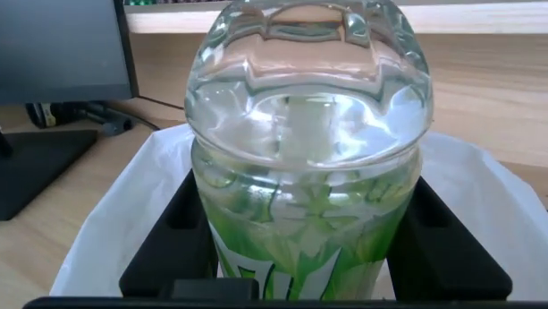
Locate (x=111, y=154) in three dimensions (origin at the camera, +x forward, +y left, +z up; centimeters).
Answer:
(41.1, 22.7, 0.0)

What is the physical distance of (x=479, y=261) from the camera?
2.74 inches

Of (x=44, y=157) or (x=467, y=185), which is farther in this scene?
(x=44, y=157)

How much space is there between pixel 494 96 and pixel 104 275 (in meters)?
0.378

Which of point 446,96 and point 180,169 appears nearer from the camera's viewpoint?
point 180,169

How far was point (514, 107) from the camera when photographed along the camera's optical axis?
1.012 feet

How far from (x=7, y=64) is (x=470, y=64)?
1.561 feet

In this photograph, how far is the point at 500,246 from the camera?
0.150 m

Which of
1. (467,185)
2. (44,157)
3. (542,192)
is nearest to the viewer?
(467,185)

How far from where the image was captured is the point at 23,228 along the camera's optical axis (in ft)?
0.986

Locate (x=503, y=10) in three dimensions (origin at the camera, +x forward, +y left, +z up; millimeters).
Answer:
(197, -158, 99)

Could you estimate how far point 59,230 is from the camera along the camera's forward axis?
0.295 metres

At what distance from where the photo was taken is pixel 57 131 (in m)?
0.478

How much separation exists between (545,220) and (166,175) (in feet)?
0.601

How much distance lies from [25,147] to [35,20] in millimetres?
218

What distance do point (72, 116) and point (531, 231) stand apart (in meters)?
0.585

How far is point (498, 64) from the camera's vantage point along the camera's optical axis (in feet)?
0.961

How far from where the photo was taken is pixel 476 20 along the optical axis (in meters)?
0.205

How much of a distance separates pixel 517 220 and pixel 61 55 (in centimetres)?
38.5

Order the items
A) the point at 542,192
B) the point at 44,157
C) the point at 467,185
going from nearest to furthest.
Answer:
the point at 467,185 < the point at 542,192 < the point at 44,157

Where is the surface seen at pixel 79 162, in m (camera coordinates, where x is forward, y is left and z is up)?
(0.399, 0.264, -0.011)

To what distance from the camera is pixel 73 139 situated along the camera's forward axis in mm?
427

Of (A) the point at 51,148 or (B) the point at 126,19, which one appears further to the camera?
(A) the point at 51,148
